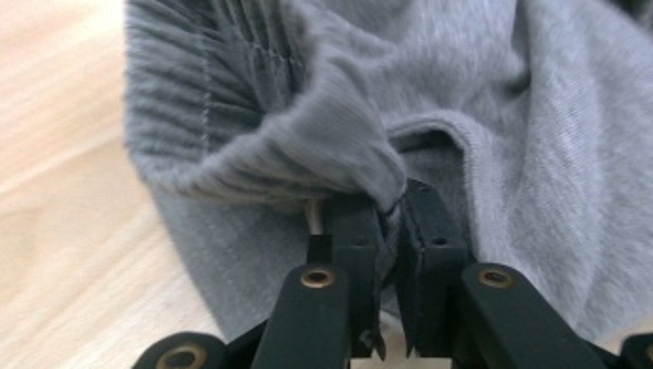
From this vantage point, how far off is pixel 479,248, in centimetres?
~9.2cm.
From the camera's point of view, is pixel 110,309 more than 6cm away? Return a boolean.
True
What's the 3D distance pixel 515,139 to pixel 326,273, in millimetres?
~78mm.
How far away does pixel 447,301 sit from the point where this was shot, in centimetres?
~7.9cm.
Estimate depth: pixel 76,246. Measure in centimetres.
~13.2cm.
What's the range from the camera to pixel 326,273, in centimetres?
~7.3cm.
